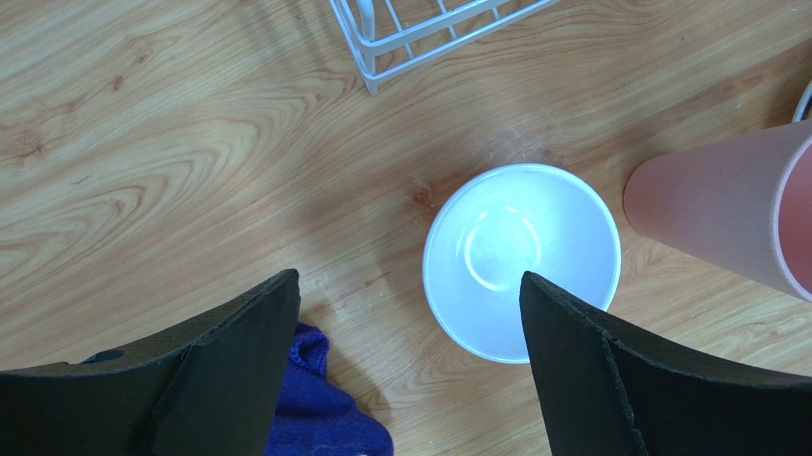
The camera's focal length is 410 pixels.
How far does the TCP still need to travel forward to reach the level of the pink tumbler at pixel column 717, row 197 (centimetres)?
I'd say 6.2 cm.
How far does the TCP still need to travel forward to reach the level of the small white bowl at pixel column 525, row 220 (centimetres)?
I'd say 10.0 cm.
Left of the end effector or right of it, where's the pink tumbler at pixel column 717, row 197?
My answer: right.
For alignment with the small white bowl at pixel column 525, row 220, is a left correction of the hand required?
Nope
